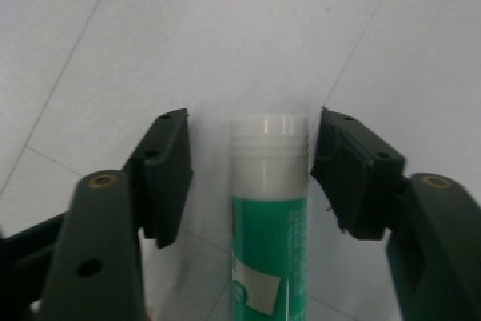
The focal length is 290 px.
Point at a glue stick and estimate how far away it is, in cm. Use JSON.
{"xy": [267, 137], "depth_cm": 8.6}
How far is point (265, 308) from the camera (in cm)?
8.8
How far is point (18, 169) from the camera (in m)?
0.109
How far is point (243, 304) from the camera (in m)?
0.091
